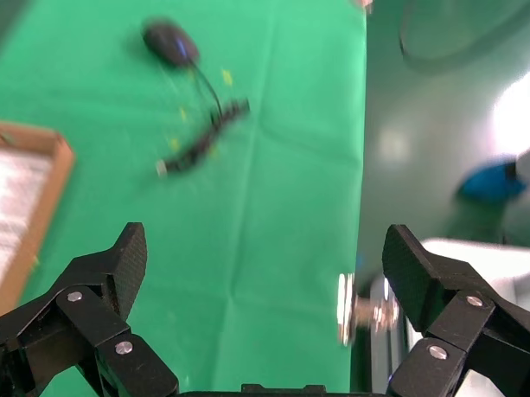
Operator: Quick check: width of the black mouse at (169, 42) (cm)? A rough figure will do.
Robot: 6 cm
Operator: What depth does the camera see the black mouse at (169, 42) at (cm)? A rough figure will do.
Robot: 59 cm
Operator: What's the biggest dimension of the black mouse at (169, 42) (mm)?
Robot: 97 mm
